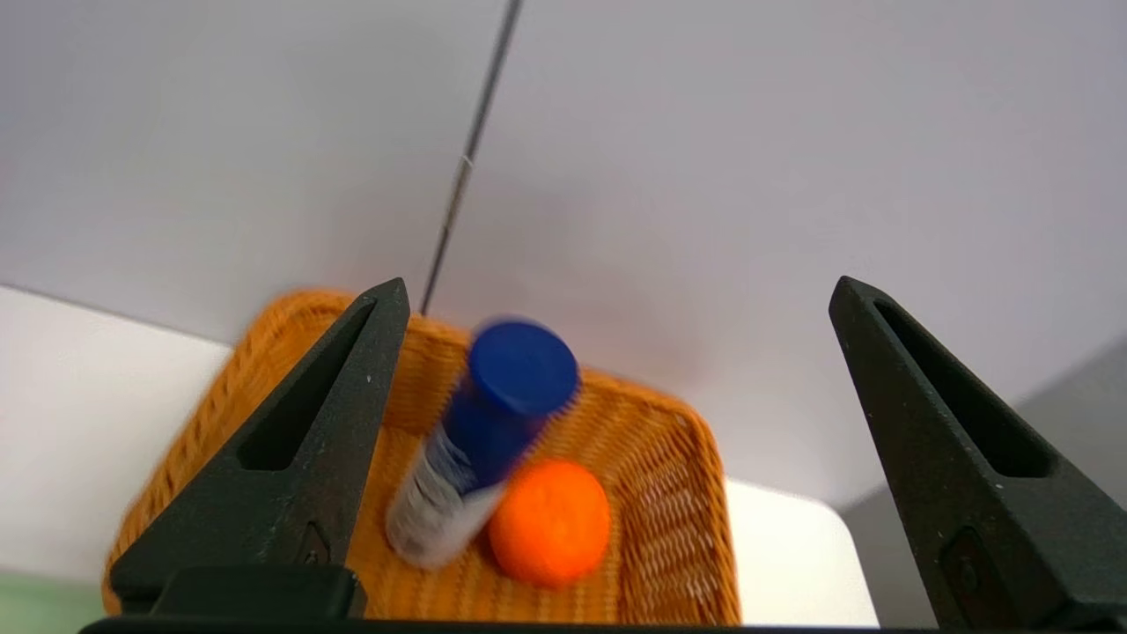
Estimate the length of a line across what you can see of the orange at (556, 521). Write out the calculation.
True size ≈ 7.1 cm
Endpoints: (526, 582), (583, 467)
Apparent size = √((583 − 526)² + (582 − 467)²) = 128 px
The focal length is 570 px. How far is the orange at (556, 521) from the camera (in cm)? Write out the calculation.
Distance = focal length × true size ÷ apparent size = 570 × 7.1 ÷ 128 = 31.6 cm
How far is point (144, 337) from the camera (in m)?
0.384
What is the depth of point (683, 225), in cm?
30.8
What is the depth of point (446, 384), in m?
0.382
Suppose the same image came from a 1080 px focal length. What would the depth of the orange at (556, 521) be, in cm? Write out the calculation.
Distance = focal length × true size ÷ apparent size = 1080 × 7.1 ÷ 128 = 59.9 cm
